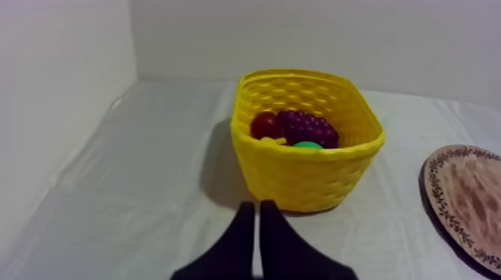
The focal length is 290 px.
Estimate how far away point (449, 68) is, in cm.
61.4
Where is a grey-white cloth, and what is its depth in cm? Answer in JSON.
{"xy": [134, 186], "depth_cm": 40.0}
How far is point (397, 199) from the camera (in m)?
0.374
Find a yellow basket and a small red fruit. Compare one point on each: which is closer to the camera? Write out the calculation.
Yellow basket: at (298, 179), depth ≈ 30.9 cm
Small red fruit: at (265, 124), depth ≈ 46.7 cm
Comparison: 30.9 < 46.7
Closer to the camera: yellow basket
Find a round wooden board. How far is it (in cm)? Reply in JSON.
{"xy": [447, 217], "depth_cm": 32.4}
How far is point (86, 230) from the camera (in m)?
0.328
